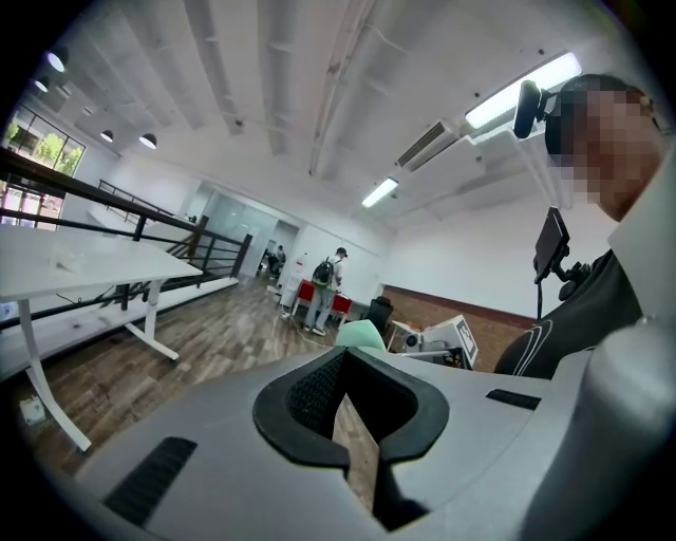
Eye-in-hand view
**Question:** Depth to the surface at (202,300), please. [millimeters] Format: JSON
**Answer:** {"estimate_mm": 2106}

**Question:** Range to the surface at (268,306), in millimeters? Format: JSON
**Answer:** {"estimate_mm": 3440}

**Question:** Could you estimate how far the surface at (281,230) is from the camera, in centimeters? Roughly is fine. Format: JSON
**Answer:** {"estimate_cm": 631}

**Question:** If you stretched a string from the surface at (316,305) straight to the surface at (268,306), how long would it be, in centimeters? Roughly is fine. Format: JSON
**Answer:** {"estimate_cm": 134}

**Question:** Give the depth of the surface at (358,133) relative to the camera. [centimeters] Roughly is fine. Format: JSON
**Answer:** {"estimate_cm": 253}

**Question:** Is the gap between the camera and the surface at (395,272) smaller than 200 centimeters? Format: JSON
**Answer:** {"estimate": false}

